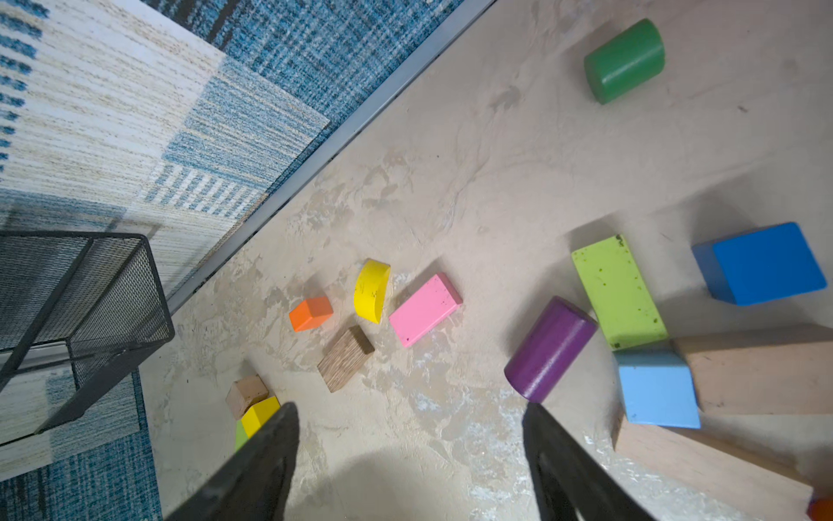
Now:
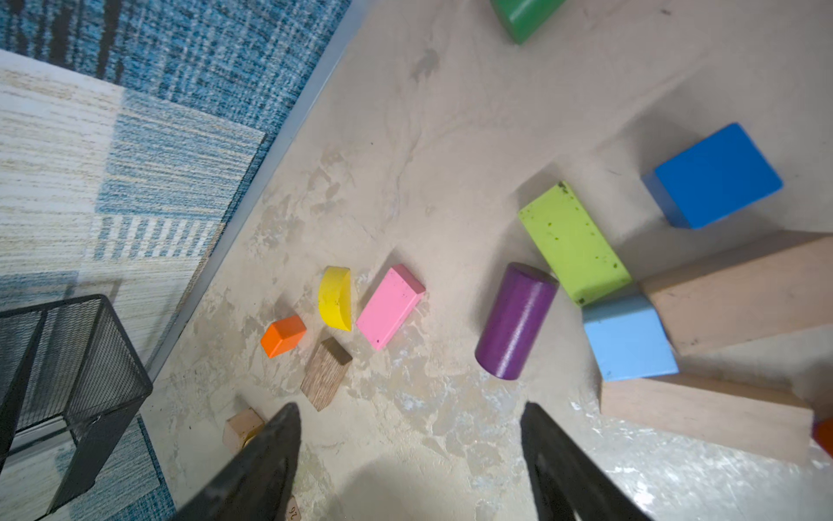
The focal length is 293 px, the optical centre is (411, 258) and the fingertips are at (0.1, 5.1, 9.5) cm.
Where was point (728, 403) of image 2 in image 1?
[737, 466]
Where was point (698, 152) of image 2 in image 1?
[755, 239]
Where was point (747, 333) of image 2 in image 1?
[770, 407]
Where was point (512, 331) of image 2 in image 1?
[548, 357]
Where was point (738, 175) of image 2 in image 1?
[787, 268]
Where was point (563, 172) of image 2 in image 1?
[620, 226]
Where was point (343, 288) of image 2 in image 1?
[382, 283]
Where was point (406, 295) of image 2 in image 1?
[446, 303]
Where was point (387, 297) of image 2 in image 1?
[425, 301]
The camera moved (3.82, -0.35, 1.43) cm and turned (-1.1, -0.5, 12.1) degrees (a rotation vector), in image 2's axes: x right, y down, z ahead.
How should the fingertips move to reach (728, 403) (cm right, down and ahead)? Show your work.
Same point in image 1: (737, 466)
Lens distortion: small
Corrected for the turn = (737, 466) rotated by (1.1, 0.5, -12.1) degrees = (775, 387)
Disparity in x = 775 − 728 = 47 px
Pixels from centre = 775 − 411 = 364 px
Depth = (focal length × move right − pixels from centre × move ahead) ÷ disparity = (293 × 3.82 − 364 × 1.43) ÷ 47 = (1119.26 − 520.52) ÷ 47 = 598.74 ÷ 47 = 12.7 cm
Right of the camera ≈ 13.8 cm
Down from the camera ≈ 5.9 cm
Offset = (right, down, depth) − fingertips = (13.8, 5.9, 12.7) − (0.1, 5.1, 9.5) = (13.7, 0.8, 3.2) cm
Between the fingers? no
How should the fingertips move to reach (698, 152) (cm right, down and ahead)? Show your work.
Same point in image 1: (755, 239)
Lens distortion: small
Corrected for the turn = (755, 239) rotated by (1.1, 0.5, -12.1) degrees = (750, 160)
Disparity in x = 750 − 698 = 52 px
Pixels from centre = 750 − 411 = 339 px
Depth = (focal length × move right − pixels from centre × move ahead) ÷ disparity = (293 × 3.82 − 339 × 1.43) ÷ 52 = (1119.26 − 484.77) ÷ 52 = 634.49 ÷ 52 = 12.2 cm
Right of the camera ≈ 12.0 cm
Down from the camera ≈ -4.1 cm
Offset = (right, down, depth) − fingertips = (12.0, -4.1, 12.2) − (0.1, 5.1, 9.5) = (11.9, -9.2, 2.7) cm
Between the fingers? no
